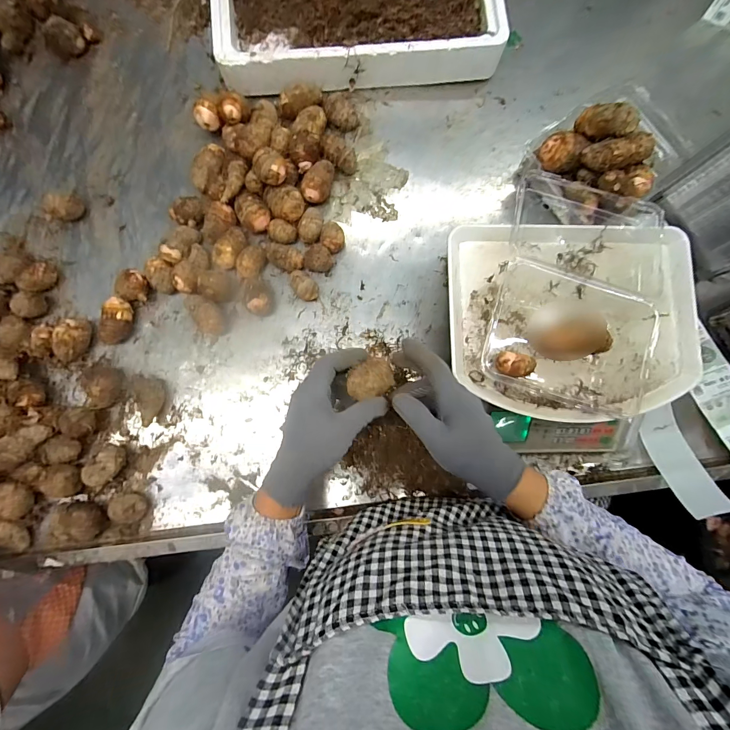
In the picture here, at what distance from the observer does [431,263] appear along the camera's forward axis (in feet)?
1.83

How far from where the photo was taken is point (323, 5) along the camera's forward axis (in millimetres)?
568

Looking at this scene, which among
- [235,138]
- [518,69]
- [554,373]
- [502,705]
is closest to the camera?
[502,705]

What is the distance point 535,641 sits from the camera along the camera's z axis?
20.4 cm

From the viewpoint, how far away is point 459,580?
24.2 centimetres

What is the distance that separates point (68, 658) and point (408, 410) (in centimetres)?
60.0

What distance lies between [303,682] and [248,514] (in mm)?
165

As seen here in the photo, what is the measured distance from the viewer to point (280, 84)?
560 mm

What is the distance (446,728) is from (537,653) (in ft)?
0.21

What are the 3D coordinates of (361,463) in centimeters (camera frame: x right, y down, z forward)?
(-0.4, 14.3, 51.9)

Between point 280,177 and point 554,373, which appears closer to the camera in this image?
point 554,373

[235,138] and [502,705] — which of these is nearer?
[502,705]

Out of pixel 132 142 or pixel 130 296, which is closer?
pixel 130 296

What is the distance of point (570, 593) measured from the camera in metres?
0.22

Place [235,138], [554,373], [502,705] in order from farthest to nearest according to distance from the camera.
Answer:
[235,138], [554,373], [502,705]

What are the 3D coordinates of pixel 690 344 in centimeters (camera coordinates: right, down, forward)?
(38.3, -2.4, 42.3)

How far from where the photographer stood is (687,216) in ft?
1.67

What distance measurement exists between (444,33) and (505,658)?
75.7cm

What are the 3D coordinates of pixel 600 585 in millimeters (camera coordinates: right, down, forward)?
(152, 143, 232)

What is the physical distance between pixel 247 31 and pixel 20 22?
37.3 cm

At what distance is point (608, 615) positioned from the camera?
8.16 inches

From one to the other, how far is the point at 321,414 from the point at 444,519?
0.15 meters

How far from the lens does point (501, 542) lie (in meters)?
0.27
